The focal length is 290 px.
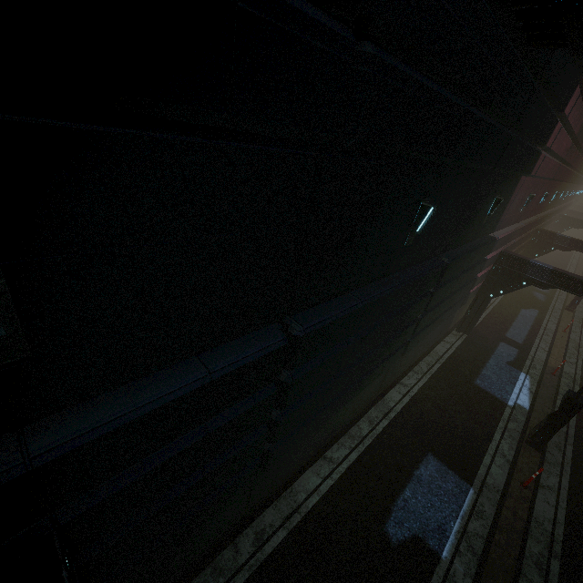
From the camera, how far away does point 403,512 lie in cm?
785

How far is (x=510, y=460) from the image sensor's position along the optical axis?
989 cm

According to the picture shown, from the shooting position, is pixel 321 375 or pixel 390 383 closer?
pixel 321 375

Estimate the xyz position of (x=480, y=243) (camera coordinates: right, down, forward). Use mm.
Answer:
(6722, -1701, 10367)

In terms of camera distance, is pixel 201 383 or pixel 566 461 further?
pixel 566 461

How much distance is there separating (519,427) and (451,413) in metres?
2.70

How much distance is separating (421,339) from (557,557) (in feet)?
21.0

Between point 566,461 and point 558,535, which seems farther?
point 566,461

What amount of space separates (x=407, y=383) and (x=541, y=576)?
19.9ft

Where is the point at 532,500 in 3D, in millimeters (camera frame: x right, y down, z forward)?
(7284, 6320, 8812)

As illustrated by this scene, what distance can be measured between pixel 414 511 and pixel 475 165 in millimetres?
8771

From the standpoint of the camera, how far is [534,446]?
10352mm

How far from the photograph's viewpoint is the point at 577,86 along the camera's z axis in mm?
8648

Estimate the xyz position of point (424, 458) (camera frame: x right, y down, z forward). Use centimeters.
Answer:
(427, 535, 934)

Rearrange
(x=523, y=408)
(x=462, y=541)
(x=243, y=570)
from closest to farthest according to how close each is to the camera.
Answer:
(x=243, y=570) < (x=462, y=541) < (x=523, y=408)

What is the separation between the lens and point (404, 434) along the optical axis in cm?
995

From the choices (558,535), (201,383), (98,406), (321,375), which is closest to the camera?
(98,406)

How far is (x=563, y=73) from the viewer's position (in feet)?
22.9

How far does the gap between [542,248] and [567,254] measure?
24673mm

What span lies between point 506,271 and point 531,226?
24.2 feet

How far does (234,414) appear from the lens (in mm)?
3900

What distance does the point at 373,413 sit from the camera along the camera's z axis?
1052 cm

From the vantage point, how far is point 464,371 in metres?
13.5
